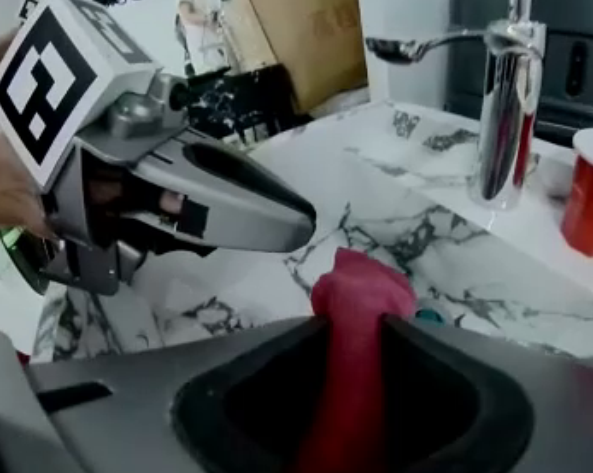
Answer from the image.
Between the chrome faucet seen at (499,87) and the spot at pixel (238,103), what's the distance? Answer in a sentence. I'd say 67.6 centimetres.
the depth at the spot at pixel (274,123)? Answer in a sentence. It's 75.9 centimetres away.
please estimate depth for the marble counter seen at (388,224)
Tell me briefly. Maybe 31.5 centimetres.
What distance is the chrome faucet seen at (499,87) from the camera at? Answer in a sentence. I'd estimate 12.3 centimetres.
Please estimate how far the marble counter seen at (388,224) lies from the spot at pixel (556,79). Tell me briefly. Approximately 38.7 centimetres.
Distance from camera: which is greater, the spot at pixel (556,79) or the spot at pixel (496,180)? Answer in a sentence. The farther one is the spot at pixel (556,79).
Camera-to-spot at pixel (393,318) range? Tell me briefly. 10.4 centimetres from the camera.
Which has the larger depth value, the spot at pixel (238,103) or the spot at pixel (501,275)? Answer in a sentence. The spot at pixel (238,103) is farther.
